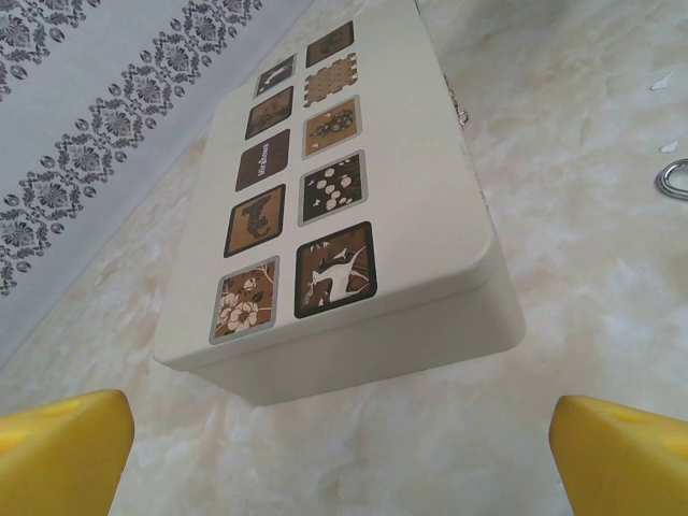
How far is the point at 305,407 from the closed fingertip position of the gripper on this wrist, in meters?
0.169

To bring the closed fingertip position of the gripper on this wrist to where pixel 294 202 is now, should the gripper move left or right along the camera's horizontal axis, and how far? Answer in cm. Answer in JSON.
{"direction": "left", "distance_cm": 2.3}

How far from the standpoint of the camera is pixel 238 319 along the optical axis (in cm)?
19.7

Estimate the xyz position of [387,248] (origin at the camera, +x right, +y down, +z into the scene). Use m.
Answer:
(0.021, -0.005, 0.175)

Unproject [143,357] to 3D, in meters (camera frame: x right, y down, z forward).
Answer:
(-0.166, 0.082, 0.361)

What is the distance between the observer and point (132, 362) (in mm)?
366

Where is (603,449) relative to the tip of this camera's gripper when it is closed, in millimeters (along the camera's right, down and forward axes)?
(48, 0, -17)

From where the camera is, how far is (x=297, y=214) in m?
0.217

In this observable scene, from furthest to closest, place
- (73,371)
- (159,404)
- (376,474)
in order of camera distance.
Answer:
1. (73,371)
2. (159,404)
3. (376,474)

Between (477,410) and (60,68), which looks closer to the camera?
(477,410)

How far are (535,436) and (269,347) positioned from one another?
12.6 centimetres

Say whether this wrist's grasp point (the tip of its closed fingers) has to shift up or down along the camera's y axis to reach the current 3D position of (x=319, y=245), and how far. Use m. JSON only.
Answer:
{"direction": "up", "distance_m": 0.042}

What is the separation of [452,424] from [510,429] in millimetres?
27

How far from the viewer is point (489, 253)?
15.3 centimetres

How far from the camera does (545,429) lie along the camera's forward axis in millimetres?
185

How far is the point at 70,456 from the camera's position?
0.075 metres

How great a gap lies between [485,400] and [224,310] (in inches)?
5.28

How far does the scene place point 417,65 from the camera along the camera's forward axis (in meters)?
0.235

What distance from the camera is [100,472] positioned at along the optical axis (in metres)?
0.084

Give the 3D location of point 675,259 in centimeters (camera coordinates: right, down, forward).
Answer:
(15.8, -0.1, 19.5)

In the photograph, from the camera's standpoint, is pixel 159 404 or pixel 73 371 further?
pixel 73 371

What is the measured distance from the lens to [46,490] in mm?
69

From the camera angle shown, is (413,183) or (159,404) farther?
(159,404)

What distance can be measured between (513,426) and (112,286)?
16.73 inches

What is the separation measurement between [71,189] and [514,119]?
20.07 inches

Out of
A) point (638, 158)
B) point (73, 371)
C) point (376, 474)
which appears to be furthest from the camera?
point (73, 371)

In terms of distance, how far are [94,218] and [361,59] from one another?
1.436 feet
